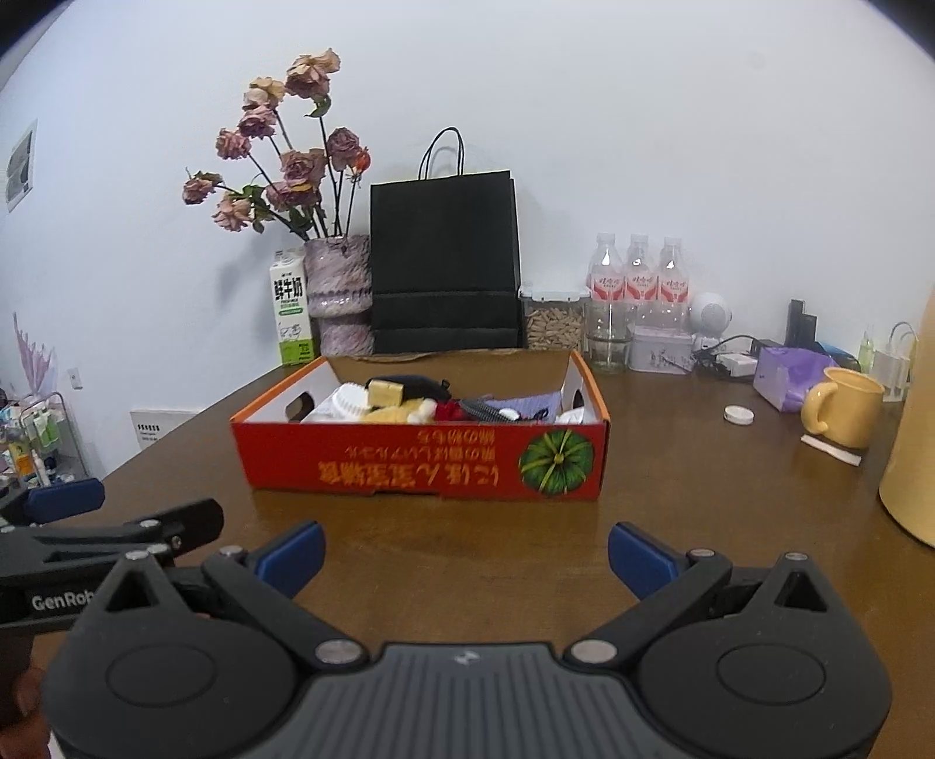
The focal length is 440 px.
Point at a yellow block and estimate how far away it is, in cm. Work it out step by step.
Pixel: (386, 393)
Opposite edges: (367, 394), (403, 394)
Size in the image = 403 - 367 = 36 px
Real size ≈ 3.6 cm
Depth = focal length × real size / size in the image = 440 × 3.6 / 36 = 44.0 cm
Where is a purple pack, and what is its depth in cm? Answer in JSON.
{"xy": [789, 376], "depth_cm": 48.6}
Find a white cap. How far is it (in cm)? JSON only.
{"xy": [738, 416], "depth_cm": 47.8}
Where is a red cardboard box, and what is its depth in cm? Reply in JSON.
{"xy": [421, 461], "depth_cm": 35.2}
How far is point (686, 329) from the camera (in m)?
0.720
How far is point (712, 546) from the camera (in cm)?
28.4
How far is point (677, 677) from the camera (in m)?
0.046
